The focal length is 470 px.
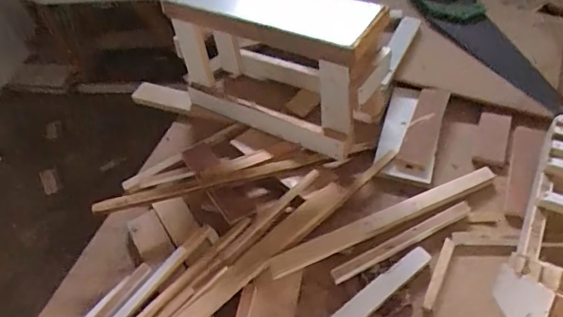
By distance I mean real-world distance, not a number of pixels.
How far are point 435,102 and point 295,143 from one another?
0.885ft

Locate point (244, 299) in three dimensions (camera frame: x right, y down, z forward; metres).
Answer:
(-0.054, 0.207, 0.695)

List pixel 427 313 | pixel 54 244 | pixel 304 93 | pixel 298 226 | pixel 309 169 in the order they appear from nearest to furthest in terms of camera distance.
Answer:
pixel 427 313 → pixel 298 226 → pixel 309 169 → pixel 304 93 → pixel 54 244

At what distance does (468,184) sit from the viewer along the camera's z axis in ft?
2.572

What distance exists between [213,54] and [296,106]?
0.724 feet

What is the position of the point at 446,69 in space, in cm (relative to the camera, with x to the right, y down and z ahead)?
(34.7, -18.7, 99.9)

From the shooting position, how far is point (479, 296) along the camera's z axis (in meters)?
0.678

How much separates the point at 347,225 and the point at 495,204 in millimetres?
248

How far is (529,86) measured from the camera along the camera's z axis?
1000mm

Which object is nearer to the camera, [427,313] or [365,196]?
[427,313]

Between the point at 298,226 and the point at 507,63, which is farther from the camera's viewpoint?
the point at 507,63

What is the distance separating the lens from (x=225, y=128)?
928 millimetres

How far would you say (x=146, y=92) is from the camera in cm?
103.6

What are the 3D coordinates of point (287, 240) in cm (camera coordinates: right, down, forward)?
(1.0, 12.6, 72.9)

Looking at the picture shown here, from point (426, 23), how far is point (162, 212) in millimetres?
649

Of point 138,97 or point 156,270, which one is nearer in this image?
point 156,270

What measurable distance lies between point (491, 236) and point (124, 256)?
590 mm

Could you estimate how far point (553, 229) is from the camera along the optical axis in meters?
0.671

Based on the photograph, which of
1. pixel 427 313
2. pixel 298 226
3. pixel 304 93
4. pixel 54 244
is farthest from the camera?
pixel 54 244

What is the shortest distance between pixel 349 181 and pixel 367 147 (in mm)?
81

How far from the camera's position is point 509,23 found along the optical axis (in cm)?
100.2

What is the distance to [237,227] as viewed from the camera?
75.9 centimetres

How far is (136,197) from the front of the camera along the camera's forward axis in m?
0.770
